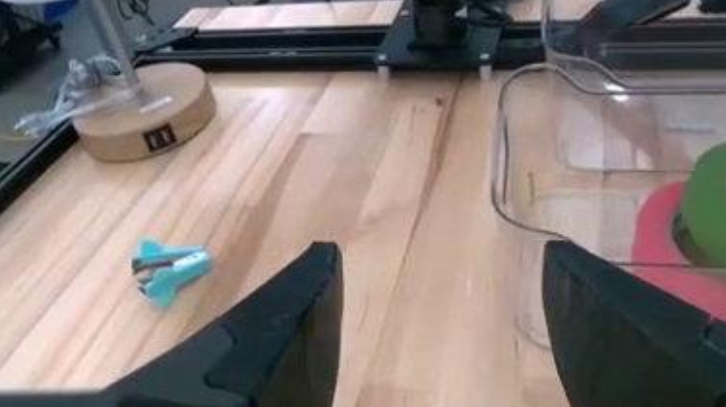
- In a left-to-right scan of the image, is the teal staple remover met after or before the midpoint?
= before
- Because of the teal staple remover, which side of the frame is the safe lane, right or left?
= right
